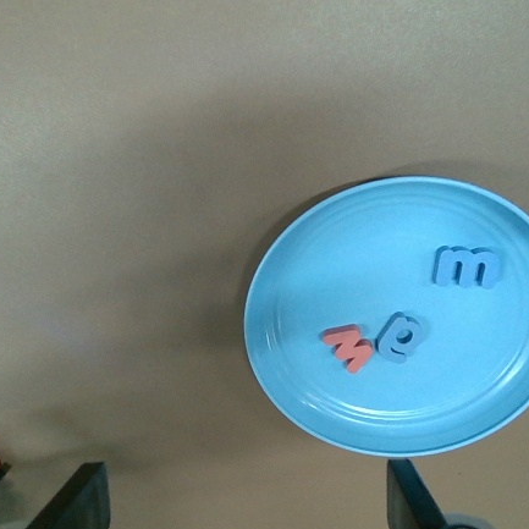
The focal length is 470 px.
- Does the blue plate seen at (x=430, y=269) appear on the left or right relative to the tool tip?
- right
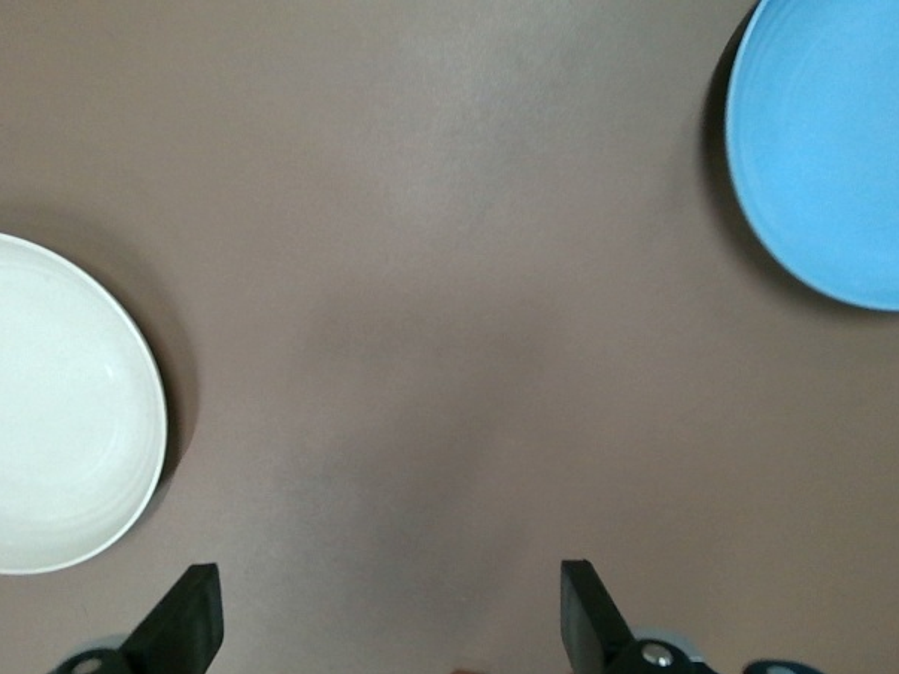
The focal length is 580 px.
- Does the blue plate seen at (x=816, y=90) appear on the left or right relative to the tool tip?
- right
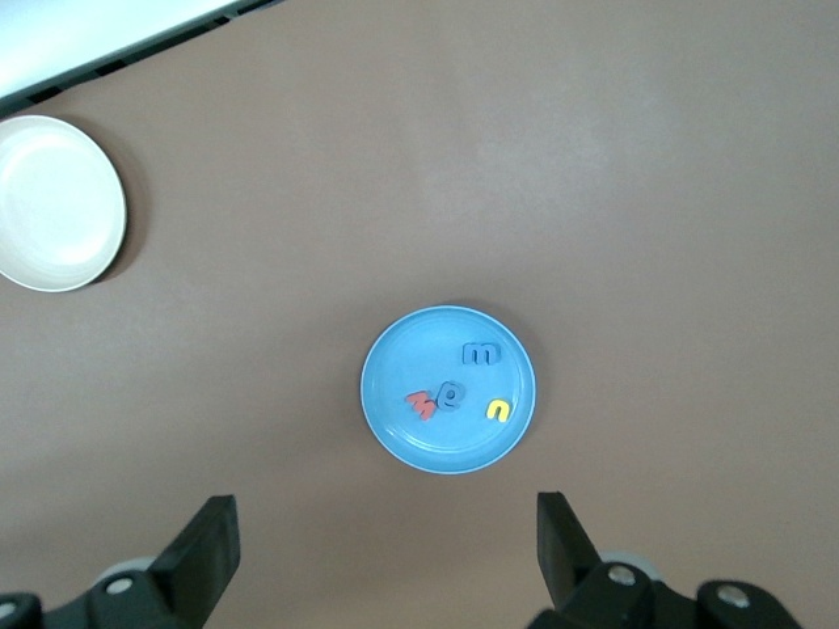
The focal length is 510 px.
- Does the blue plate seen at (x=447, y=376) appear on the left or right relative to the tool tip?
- right
